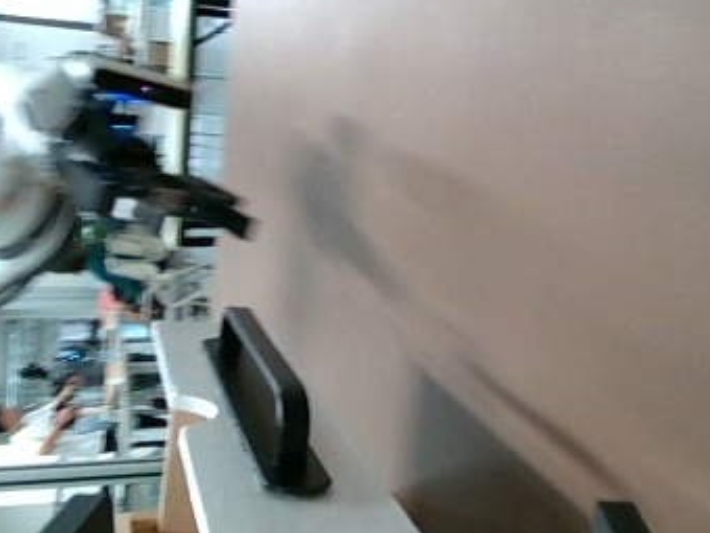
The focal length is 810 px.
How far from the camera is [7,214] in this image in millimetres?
666

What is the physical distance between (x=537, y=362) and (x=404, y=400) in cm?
20.2

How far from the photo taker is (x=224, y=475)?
1.131 feet

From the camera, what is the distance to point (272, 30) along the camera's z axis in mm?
1115

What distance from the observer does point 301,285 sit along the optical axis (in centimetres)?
92.4

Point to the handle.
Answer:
[264, 394]

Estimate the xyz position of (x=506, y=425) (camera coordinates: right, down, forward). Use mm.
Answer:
(88, 91, 466)

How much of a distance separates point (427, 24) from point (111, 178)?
0.262m

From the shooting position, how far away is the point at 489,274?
1.601ft

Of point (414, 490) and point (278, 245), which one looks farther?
point (278, 245)

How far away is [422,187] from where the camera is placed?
0.589 meters

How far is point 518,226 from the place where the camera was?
45.4cm

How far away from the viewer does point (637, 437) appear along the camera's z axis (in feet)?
1.149

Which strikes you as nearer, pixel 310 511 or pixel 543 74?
pixel 310 511

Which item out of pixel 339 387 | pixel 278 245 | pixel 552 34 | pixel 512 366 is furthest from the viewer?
pixel 278 245

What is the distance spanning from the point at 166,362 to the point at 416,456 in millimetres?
206

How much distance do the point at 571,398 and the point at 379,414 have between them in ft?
0.948

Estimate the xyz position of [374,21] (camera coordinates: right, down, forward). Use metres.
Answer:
(0.018, -0.215, 0.700)
